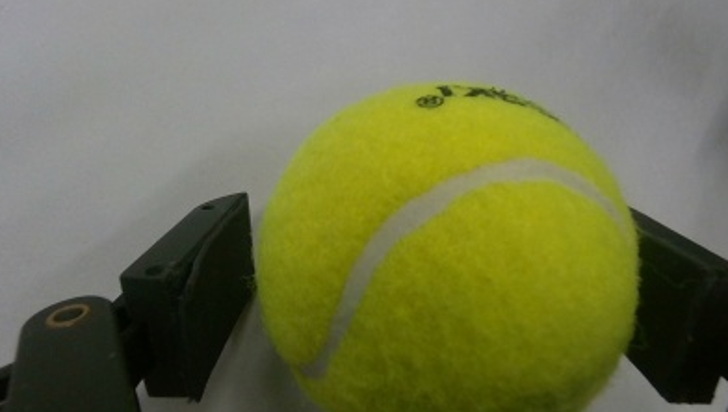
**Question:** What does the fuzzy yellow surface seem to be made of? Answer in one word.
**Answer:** Felt

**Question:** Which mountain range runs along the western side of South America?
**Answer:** The Andes

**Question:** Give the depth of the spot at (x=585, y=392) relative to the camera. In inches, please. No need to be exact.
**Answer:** I'd say 2 inches.

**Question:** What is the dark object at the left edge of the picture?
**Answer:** It is one of the gripper's fingers.

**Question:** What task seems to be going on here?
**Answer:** Gripping a tennis ball

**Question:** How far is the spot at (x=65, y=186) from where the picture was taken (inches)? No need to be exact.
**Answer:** Approximately 4 inches.

